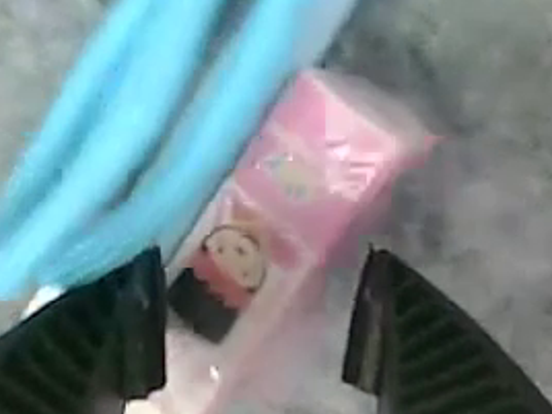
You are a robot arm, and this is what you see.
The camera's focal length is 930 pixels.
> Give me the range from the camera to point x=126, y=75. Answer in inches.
Around 4.7 inches.
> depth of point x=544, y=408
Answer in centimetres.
Roughly 10.2 centimetres from the viewpoint.
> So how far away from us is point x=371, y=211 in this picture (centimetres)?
The depth is 12.5 centimetres.
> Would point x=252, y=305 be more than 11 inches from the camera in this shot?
nope
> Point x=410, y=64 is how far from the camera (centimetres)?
I'd estimate 12.5 centimetres.
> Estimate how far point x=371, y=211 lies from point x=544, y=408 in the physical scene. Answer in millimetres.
About 35 millimetres.
